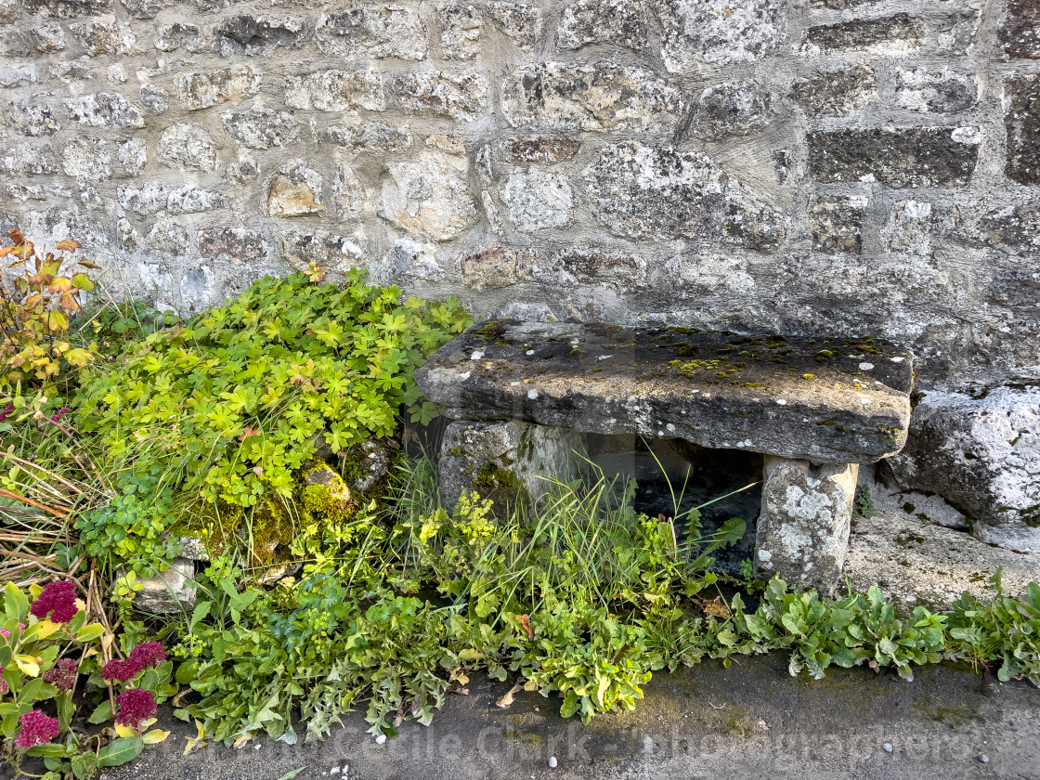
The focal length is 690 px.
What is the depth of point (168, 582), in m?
2.072
